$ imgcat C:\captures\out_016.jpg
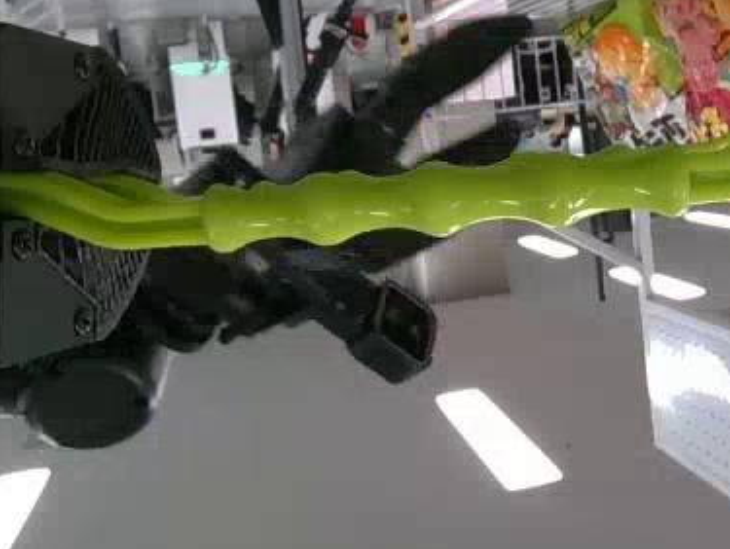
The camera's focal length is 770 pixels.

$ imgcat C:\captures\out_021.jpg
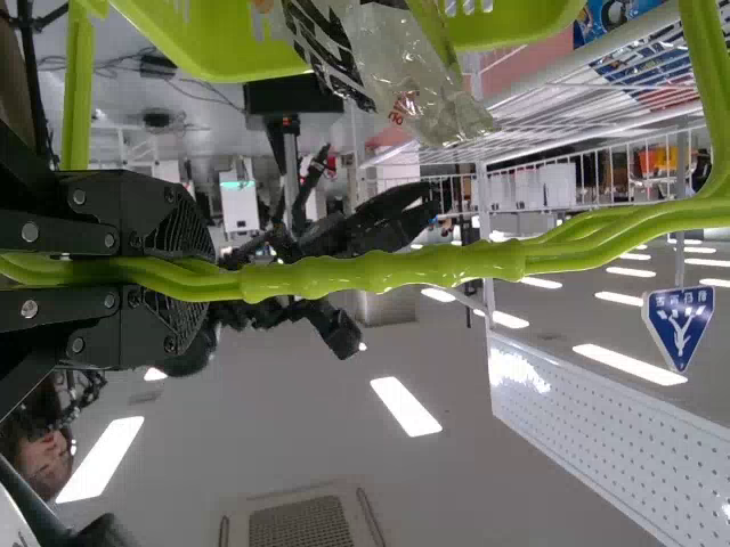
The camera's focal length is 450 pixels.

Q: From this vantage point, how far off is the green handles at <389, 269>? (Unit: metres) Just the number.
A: 0.152
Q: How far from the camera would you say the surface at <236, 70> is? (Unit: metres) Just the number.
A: 0.353
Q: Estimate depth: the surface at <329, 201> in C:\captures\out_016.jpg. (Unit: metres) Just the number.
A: 0.155
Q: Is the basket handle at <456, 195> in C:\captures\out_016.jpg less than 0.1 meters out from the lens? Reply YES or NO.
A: NO.
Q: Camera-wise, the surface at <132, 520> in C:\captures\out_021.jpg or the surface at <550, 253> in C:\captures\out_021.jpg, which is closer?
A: surface at <550, 253> in C:\captures\out_021.jpg
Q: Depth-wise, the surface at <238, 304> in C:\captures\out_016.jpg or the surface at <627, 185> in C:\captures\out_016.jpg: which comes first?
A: surface at <627, 185> in C:\captures\out_016.jpg
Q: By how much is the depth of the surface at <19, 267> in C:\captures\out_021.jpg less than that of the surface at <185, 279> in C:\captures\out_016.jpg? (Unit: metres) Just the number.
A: 0.282
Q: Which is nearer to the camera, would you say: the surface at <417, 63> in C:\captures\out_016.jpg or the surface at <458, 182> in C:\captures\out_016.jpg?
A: surface at <458, 182> in C:\captures\out_016.jpg
